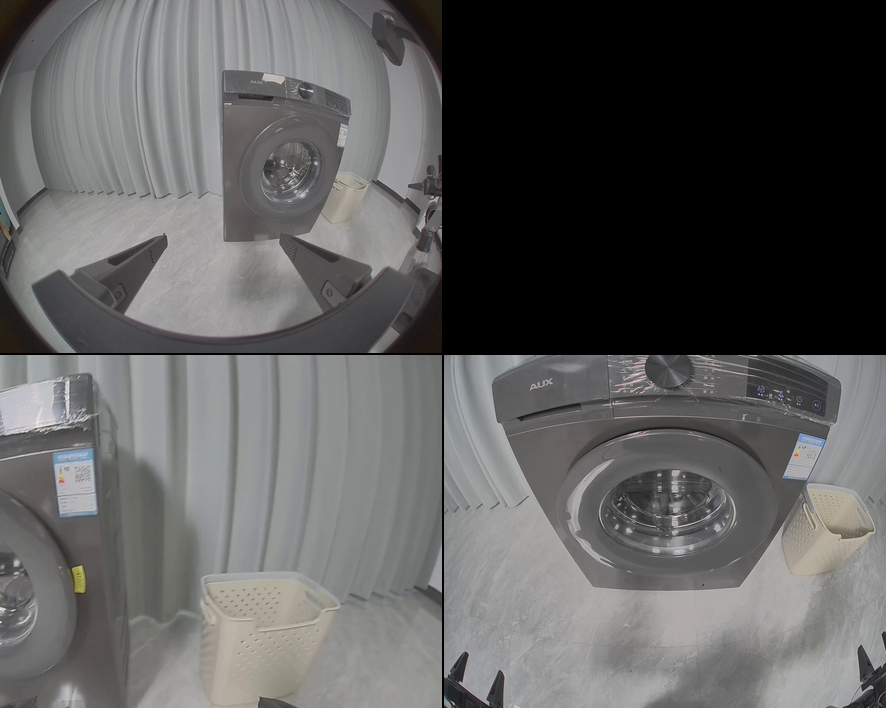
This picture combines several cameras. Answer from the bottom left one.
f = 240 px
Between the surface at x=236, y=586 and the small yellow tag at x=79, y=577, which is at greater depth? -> the surface at x=236, y=586
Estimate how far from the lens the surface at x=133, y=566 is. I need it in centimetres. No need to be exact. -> 95 centimetres
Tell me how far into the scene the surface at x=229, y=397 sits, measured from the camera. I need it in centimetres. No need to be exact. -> 91 centimetres
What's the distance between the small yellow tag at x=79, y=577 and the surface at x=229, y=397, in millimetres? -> 852 millimetres
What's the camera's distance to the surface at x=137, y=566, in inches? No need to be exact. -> 38 inches
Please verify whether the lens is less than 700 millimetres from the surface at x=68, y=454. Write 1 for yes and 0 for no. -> 1
